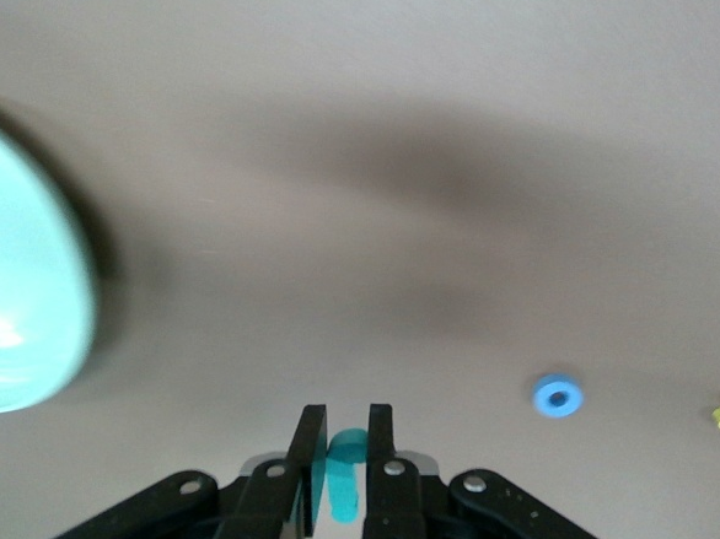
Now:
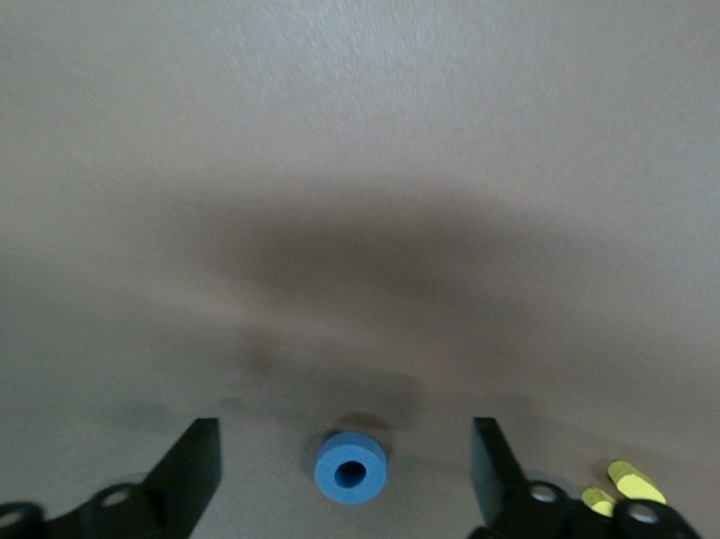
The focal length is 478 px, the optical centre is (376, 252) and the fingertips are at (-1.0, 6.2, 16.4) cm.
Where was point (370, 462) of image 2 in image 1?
[574, 392]
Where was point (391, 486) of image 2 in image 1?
[584, 406]
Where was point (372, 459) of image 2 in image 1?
[575, 391]
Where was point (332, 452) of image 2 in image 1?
[548, 387]
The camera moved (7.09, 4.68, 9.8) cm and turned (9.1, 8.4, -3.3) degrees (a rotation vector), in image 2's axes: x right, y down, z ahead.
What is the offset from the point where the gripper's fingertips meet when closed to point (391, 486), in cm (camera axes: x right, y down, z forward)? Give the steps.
In image 1: (584, 406)
Lens distortion: small
Without the rotation = (584, 406) rotated by (-9.1, -8.4, 3.3) degrees = (505, 495)
Parallax in x = 505 - 391 = 114 px
Pixels from centre = 505 - 376 = 129 px
Depth = (focal length × move right - pixels from centre × move ahead) / parallax = (478 × 7.09 - 129 × 9.8) / 114 = (3389.02 - 1264.2) / 114 = 2124.82 / 114 = 18.6 cm
Right of the camera = (x - centre x) × depth / focal length = (391 - 376) × 18.6 / 478 = 0.6 cm
Down from the camera = (y - centre y) × depth / focal length = (486 - 252) × 18.6 / 478 = 9.1 cm
From the fingertips = (right, down, depth) - fingertips = (0.6, 9.1, 18.6) - (-1.0, 6.2, 16.4) = (1.6, 2.9, 2.2) cm
If I closed now, would that point be between the fingertips? no
